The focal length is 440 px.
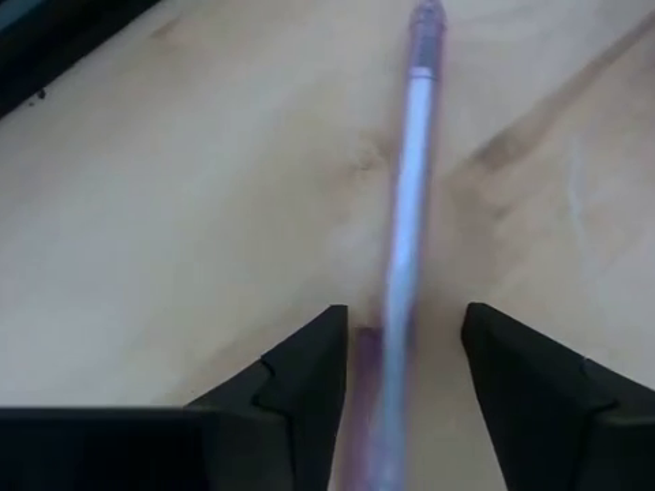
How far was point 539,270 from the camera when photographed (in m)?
0.09

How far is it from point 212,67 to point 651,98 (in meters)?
0.09

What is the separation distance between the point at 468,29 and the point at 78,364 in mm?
109

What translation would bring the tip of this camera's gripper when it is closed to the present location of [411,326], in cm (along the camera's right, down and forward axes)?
(-0.4, -0.4, -1.9)

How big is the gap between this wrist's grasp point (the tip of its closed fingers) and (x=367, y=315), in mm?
23

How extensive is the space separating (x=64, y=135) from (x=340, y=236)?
65mm

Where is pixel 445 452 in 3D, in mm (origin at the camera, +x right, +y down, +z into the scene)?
(24, 41, 86)

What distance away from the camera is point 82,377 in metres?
0.10

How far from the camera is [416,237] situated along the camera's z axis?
8.9 centimetres

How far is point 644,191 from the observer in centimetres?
8.3

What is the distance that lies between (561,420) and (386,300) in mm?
40

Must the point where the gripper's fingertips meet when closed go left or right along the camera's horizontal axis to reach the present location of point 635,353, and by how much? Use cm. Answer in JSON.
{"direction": "right", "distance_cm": 4.0}

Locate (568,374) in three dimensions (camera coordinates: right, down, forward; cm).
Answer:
(3.7, 2.0, 6.3)

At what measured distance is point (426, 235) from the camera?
0.09 m

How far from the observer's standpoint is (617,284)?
0.270 feet

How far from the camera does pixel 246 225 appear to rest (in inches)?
3.74

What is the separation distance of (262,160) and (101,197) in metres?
0.04

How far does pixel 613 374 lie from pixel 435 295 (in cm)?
3.4

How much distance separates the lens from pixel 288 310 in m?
0.09

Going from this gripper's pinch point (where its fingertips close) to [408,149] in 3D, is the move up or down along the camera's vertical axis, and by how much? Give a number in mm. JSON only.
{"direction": "up", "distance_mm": 40}

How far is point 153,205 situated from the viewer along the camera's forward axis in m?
0.10

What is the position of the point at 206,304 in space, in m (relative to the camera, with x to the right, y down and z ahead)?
(-0.025, 0.012, 0.095)
